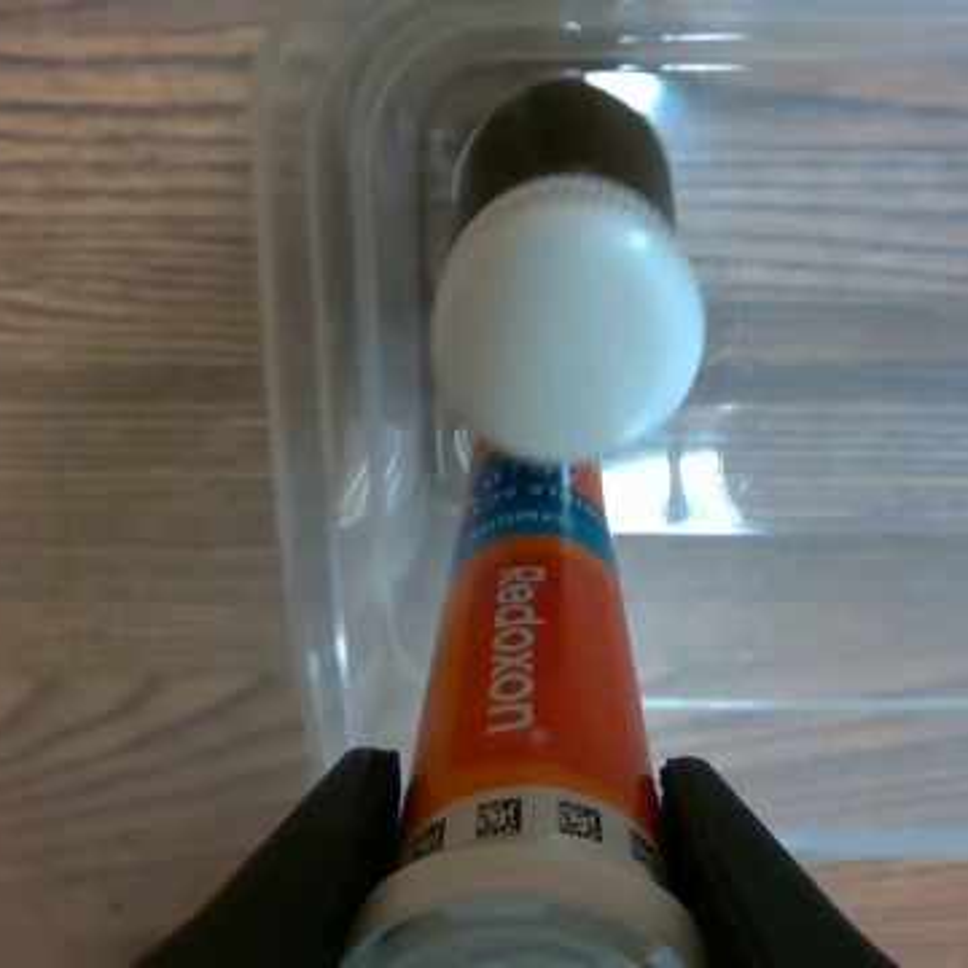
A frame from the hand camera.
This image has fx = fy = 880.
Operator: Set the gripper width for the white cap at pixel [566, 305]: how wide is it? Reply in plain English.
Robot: Probably around 2.8 cm.
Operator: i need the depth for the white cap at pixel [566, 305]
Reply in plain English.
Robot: Around 8.7 cm.
